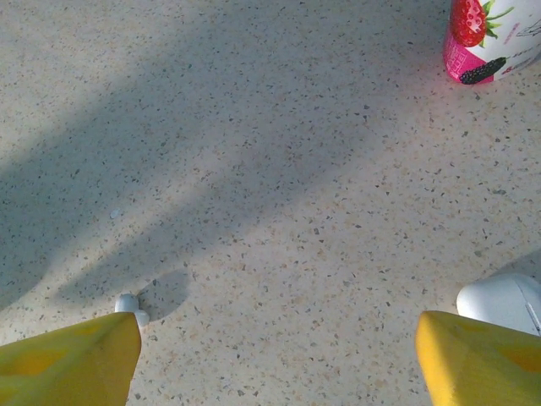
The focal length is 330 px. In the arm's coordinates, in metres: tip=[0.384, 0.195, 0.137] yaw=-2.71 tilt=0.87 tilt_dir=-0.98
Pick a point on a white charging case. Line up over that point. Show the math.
White charging case: pixel (505, 300)
Where the gripper would land: (315, 338)
Offset right in the picture ≈ 0.104 m
Offset up in the picture ≈ 0.016 m
Picture right, in the arm's axes = (cos(yaw), sin(yaw)) = (cos(-2.71), sin(-2.71)) = (-0.908, -0.418)
Picture up, in the arm's axes = (-sin(yaw), cos(yaw)) = (0.418, -0.908)
Move = offset right · picture right + offset up · picture up = 0.104 · (-0.908, -0.418) + 0.016 · (0.418, -0.908) = (-0.088, -0.058) m
Goal = tip + move = (0.384, 0.195) + (-0.088, -0.058) = (0.296, 0.137) m
Length of the move = √((-0.088)² + (-0.058)²) = 0.105 m
Lined up before the move (within 0.02 m)? 0.105 ≥ 0.02, so no
